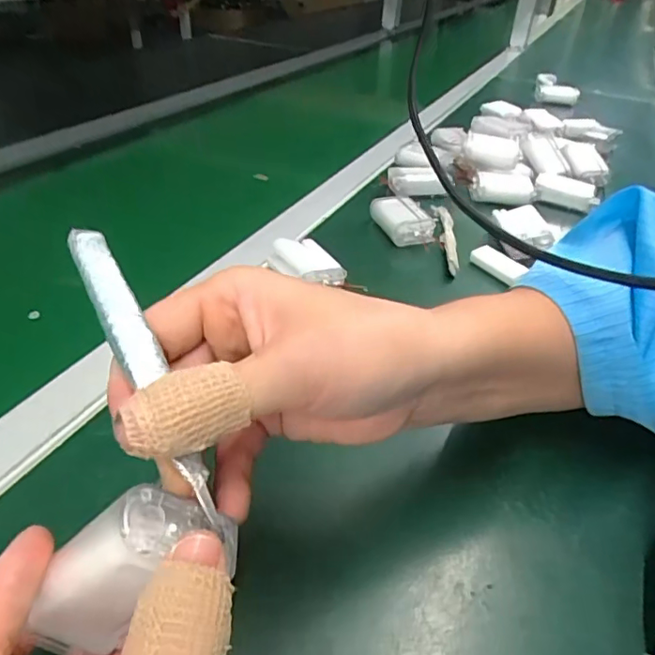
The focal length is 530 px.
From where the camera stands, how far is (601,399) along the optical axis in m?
0.268

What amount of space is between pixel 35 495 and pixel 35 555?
113 mm

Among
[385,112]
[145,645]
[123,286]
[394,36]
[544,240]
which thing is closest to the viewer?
[145,645]

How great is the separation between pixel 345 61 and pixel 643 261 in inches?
42.58

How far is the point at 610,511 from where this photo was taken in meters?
0.268

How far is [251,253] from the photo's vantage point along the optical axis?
1.398 ft

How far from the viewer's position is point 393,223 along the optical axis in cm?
46.5

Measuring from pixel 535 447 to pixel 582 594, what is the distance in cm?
7.7

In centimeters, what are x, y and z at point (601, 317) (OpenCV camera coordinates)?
(12.9, -0.5, 24.9)

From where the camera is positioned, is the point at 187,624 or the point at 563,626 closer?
the point at 187,624

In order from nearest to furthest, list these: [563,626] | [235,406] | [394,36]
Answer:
[235,406]
[563,626]
[394,36]

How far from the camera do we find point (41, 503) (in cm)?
25.9

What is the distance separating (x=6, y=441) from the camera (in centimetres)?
27.3

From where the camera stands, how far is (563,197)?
0.559 m

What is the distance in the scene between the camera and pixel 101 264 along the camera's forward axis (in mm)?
182

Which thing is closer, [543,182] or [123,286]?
[123,286]

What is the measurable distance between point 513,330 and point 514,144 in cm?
47.0

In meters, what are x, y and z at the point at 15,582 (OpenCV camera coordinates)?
(-0.089, 0.072, 0.151)

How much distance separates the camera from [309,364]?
0.536 feet

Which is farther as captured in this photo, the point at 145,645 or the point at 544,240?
the point at 544,240

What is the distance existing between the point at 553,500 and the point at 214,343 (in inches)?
7.59

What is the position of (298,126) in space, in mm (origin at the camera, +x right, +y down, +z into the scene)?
(-46, -322, 849)

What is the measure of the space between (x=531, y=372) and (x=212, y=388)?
150mm
